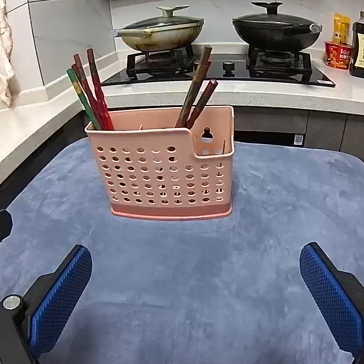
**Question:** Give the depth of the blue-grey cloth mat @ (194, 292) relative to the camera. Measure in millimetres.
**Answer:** 273 mm

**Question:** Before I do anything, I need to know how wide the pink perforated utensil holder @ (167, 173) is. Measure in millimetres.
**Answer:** 178 mm

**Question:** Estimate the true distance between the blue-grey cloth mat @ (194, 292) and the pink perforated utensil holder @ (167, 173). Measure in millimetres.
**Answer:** 147 mm

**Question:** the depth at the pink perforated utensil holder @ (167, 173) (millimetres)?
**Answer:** 320 mm

